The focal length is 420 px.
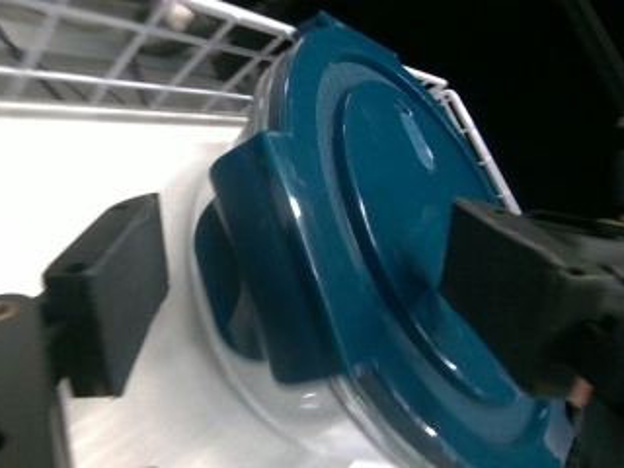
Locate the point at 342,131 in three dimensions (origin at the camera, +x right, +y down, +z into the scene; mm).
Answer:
(7, -24, 101)

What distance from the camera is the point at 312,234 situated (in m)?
0.078

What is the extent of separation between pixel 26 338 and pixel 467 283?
8.6cm

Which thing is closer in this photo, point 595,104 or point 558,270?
point 558,270

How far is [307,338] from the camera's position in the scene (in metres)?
0.078

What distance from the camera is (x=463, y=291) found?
9.9 cm

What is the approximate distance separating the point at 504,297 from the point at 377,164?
0.043 meters

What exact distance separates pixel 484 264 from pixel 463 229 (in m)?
0.010

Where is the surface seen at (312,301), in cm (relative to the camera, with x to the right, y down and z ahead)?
(0.0, 1.2, 7.7)

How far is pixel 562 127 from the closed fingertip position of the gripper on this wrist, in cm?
133.3

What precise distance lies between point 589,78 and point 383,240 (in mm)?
1335

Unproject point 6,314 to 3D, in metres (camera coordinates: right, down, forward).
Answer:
(-0.048, 0.013, 0.062)

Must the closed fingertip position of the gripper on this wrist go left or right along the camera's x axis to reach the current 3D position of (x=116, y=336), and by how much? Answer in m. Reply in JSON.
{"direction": "left", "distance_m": 0.032}

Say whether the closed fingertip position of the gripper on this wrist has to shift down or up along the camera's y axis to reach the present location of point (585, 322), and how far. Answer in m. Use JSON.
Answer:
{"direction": "down", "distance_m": 0.020}

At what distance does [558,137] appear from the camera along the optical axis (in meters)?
1.222

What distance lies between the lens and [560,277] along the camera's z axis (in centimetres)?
7.4

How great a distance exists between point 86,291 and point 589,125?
1.389 m

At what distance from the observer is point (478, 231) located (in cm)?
9.6

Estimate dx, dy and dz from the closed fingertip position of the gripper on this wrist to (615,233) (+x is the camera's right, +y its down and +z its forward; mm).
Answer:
(155, 4, 116)

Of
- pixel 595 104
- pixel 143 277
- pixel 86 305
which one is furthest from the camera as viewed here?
pixel 595 104

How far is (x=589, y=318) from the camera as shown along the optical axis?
0.076 m

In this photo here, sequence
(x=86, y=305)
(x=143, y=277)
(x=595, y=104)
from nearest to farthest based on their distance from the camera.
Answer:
(x=86, y=305) < (x=143, y=277) < (x=595, y=104)

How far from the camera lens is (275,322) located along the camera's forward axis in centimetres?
8.0

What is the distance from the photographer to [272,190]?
7.8 cm

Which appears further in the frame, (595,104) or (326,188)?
(595,104)

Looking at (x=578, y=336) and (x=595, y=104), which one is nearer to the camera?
(x=578, y=336)
